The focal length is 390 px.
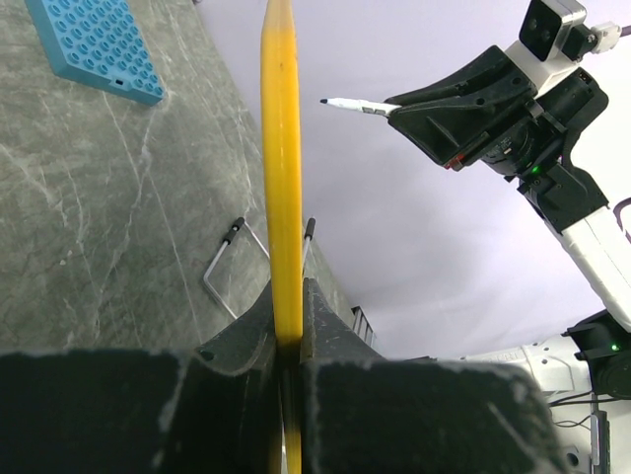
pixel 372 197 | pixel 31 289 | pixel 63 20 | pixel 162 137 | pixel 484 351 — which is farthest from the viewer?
pixel 484 351

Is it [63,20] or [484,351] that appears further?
[484,351]

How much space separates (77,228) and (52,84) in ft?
0.46

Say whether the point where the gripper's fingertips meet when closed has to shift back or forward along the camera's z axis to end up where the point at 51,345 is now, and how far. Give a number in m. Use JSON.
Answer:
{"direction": "forward", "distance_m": 0.103}

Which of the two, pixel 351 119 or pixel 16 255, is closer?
pixel 16 255

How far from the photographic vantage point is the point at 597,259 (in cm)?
42.8

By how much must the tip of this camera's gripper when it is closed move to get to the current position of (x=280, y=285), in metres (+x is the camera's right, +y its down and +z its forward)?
(-0.002, -0.007, -0.060)

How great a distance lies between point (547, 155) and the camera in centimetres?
39.6

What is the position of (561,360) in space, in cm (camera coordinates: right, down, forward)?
(32.6, 16.0, 50.3)

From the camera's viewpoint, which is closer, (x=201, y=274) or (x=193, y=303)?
(x=193, y=303)

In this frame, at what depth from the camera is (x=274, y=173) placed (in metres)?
0.08

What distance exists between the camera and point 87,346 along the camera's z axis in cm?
27.4

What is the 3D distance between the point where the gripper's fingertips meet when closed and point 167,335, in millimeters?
243

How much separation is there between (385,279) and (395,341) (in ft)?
0.51

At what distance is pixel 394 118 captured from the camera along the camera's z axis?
12.84 inches

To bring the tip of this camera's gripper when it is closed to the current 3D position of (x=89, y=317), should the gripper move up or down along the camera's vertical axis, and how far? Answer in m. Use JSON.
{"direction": "down", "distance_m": 0.040}

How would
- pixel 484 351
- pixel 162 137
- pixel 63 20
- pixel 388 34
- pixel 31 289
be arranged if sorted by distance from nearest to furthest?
pixel 31 289, pixel 63 20, pixel 162 137, pixel 388 34, pixel 484 351

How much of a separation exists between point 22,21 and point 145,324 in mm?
286

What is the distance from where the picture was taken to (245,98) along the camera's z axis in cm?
78.2

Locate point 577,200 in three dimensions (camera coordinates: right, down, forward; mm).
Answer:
(280, -41, 406)

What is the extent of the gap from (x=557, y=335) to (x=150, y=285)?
53.5cm

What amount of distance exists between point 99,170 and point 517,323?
83.0 centimetres

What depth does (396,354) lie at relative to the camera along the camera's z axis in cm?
90.2

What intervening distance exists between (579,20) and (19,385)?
40.4 cm

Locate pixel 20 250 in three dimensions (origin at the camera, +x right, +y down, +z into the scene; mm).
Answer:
(-199, 7, 258)

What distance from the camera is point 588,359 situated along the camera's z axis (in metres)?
0.49

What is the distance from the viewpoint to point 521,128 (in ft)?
1.24
